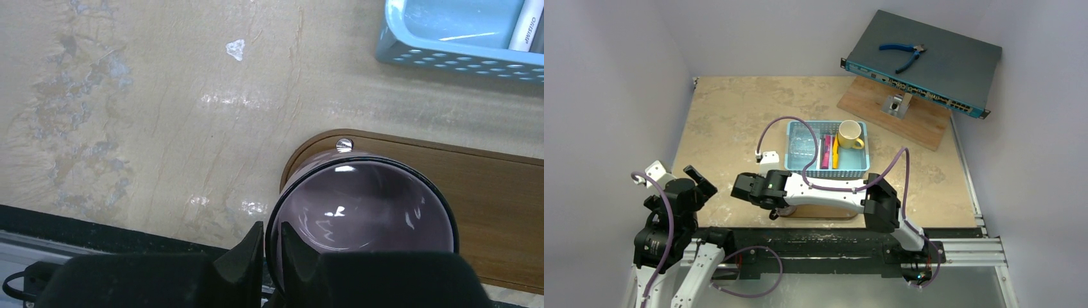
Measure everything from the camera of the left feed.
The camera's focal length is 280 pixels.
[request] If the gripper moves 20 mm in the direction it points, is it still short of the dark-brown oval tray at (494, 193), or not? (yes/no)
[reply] Yes.
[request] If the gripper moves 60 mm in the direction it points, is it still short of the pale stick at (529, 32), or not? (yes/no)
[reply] Yes.
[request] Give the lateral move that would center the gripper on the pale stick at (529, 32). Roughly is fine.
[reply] 19 cm right.
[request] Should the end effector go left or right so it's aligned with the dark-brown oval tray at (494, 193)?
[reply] For the dark-brown oval tray at (494, 193), it's right.
